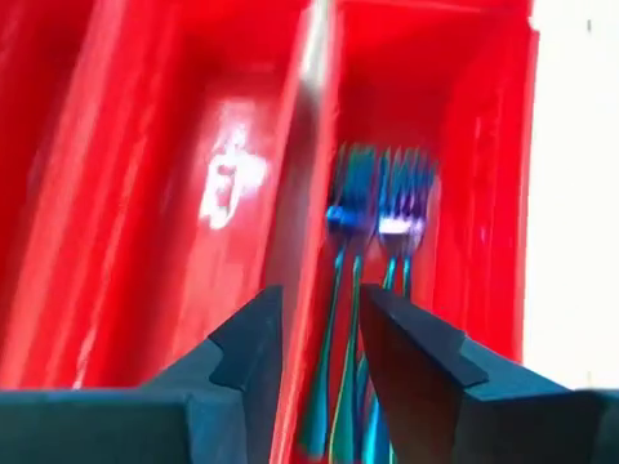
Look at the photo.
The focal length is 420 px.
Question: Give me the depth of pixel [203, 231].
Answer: 27.8cm.

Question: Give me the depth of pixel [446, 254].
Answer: 26.1cm.

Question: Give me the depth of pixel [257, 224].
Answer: 27.7cm.

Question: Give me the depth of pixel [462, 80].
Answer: 27.2cm.

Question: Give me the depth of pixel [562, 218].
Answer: 28.3cm.

